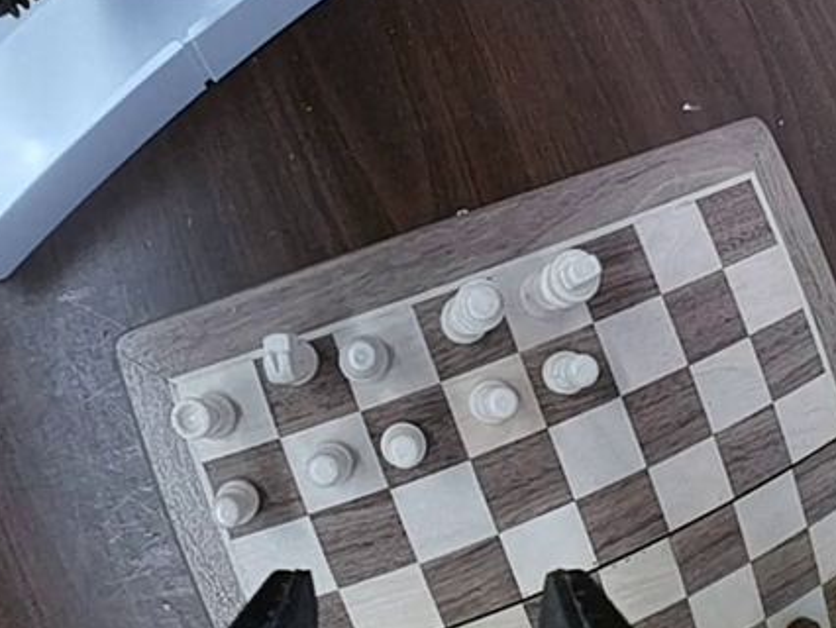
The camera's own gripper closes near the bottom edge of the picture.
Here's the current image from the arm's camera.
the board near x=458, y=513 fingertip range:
14.0 centimetres
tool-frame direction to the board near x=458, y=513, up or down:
down
